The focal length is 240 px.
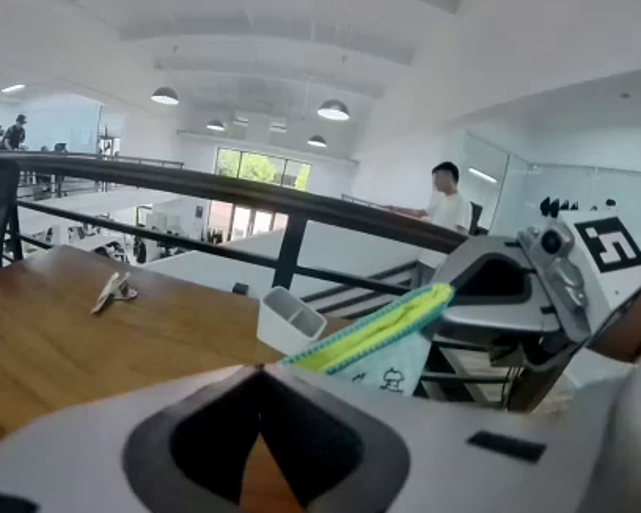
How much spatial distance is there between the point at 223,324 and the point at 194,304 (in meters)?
0.10

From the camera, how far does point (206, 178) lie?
0.60 metres

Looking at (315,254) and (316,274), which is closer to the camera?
(316,274)

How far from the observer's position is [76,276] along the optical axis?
1.272ft

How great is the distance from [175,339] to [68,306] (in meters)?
0.25

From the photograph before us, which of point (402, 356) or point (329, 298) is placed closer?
point (402, 356)

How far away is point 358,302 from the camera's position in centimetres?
225.7

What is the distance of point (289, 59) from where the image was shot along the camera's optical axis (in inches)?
141.32

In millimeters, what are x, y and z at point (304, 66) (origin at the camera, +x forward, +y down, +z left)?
(3801, -3598, 118)

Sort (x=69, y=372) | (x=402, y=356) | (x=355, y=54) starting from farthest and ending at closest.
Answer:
(x=355, y=54) → (x=69, y=372) → (x=402, y=356)

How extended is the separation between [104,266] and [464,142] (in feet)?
11.45

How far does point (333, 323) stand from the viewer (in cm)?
59.9

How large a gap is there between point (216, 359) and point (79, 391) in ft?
0.73

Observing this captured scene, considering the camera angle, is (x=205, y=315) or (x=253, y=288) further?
(x=253, y=288)

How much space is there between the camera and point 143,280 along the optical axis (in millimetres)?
492

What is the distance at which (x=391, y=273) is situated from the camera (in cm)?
246.7

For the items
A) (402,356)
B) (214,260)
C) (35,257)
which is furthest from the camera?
(214,260)

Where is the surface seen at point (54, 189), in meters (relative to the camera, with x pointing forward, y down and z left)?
(2.471, -1.252, 4.768)

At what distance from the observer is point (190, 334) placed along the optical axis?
15.53 inches

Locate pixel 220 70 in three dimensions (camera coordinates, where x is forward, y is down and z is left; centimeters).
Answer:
(374.0, -386.5, 181.6)

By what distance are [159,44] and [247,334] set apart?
5.47 meters

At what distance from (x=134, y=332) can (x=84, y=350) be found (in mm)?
97

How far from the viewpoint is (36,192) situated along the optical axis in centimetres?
219.7
